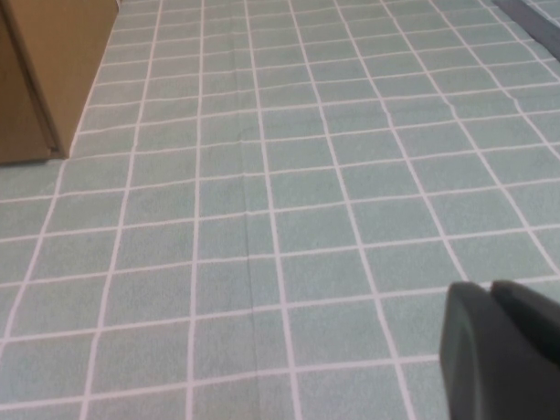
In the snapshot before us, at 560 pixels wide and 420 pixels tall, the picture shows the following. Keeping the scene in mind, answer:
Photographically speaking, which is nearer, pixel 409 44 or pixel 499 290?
pixel 499 290

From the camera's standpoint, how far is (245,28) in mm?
532

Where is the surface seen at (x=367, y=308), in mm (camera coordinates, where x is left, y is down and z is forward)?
(-42, 47, 262)

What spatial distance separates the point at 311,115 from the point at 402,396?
0.756ft

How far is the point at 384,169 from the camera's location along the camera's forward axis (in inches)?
13.72

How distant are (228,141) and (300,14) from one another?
0.23m

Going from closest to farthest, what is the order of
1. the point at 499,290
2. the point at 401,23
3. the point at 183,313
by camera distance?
1. the point at 499,290
2. the point at 183,313
3. the point at 401,23

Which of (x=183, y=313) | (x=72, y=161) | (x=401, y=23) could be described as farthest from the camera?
(x=401, y=23)

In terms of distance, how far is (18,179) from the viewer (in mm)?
355

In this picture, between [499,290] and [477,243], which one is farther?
[477,243]

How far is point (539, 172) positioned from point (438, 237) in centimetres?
9.3

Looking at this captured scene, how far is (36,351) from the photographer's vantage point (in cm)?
25.2

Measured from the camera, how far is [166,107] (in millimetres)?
421

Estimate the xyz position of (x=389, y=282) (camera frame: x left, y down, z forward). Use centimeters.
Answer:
(-5.4, 3.6, 27.5)

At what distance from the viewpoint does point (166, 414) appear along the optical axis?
0.22m

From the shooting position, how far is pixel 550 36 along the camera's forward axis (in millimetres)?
489

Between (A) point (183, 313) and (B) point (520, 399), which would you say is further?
(A) point (183, 313)

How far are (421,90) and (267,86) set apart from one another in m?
0.12

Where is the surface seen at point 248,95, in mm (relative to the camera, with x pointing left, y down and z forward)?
(25, -89, 431)

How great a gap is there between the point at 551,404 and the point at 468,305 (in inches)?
1.17

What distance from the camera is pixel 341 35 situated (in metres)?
0.51

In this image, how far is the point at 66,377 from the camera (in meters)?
0.24

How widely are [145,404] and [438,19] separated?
45.0 centimetres
